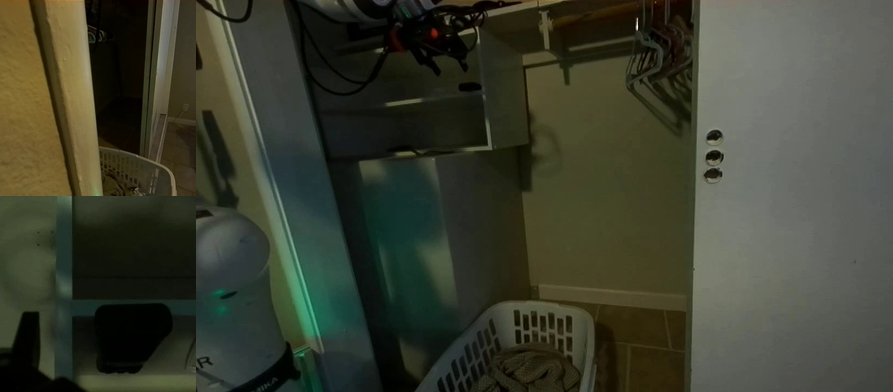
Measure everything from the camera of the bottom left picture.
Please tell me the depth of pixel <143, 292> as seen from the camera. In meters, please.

Maybe 0.709m.

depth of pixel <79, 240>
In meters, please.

Pixel <79, 240> sits about 0.553m away.

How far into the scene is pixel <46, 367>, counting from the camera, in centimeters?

Pixel <46, 367> sits about 65.1cm away.

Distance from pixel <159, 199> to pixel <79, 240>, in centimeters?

My estimate is 14.4cm.

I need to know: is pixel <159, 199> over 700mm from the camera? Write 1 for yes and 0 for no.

0

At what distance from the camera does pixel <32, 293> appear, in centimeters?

Approximately 67.8cm.

